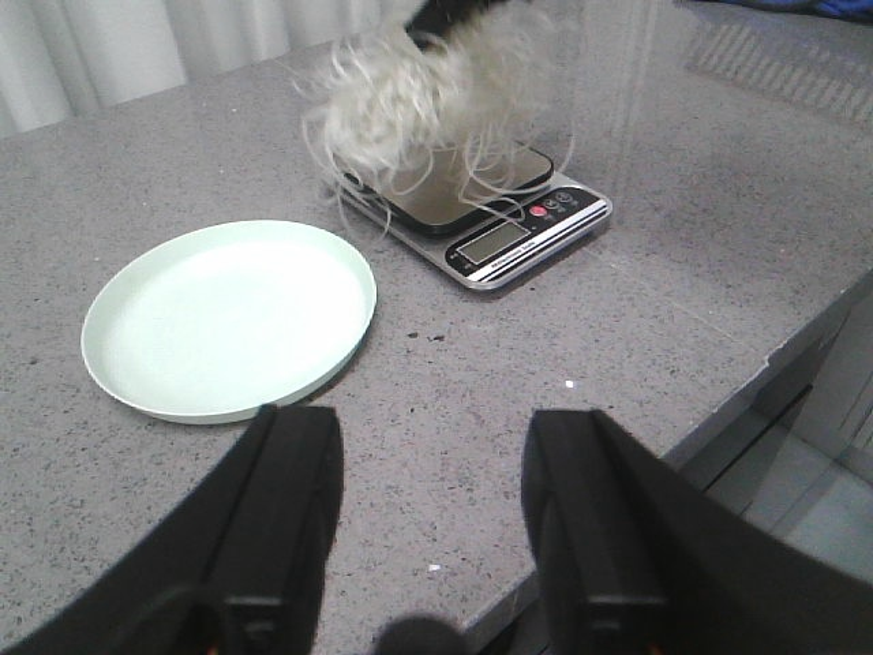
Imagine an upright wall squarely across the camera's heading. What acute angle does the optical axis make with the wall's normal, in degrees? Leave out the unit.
44
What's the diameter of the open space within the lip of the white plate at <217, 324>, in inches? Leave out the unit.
6.9
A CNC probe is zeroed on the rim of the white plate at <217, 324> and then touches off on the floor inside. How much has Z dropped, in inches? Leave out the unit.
0.6
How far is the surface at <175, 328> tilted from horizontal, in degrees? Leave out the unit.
1
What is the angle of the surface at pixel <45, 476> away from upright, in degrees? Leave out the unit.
90
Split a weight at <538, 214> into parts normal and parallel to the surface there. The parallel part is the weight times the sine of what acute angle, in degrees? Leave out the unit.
3
